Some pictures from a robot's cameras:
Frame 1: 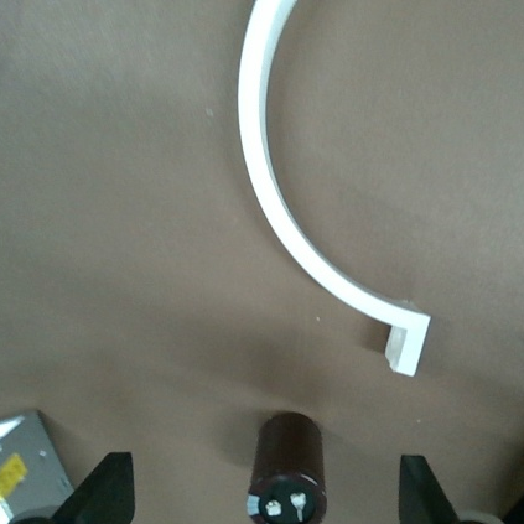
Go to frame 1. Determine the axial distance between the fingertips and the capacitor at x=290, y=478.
Counting only the direction the gripper points, the capacitor at x=290, y=478 is ahead of the jaw tips by 1.2 cm.

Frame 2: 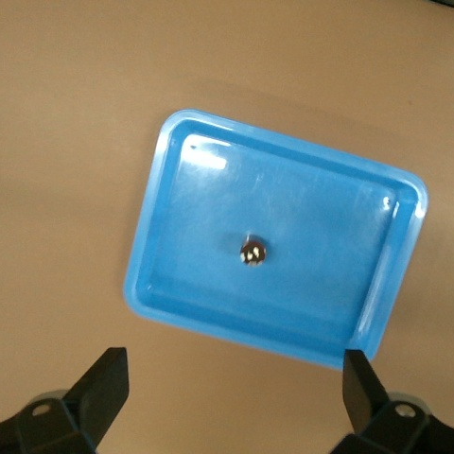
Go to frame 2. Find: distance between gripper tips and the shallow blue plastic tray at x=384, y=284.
Distance from the fingertips to the shallow blue plastic tray at x=384, y=284: 35.3 cm.

